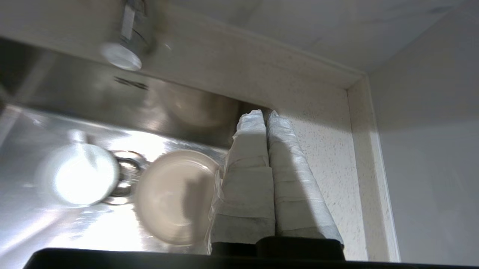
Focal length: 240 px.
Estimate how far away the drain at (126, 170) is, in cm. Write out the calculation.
Physical span ~ 11.0 cm
Opposite edges: (121, 204), (130, 151)
Span in pixels = sqrt((130 - 121)**2 + (204 - 151)**2) = 54 px
Depth = focal length * physical span / span in pixels = 240 * 11.0 / 54 = 48.9 cm
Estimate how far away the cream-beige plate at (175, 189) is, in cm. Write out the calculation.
Physical span ~ 19.0 cm
Opposite edges: (166, 242), (182, 150)
Span in pixels = sqrt((182 - 166)**2 + (242 - 150)**2) = 93 px
Depth = focal length * physical span / span in pixels = 240 * 19.0 / 93 = 49.0 cm
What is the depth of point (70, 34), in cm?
34.5
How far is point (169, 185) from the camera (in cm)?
52.0
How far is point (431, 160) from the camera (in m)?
0.338
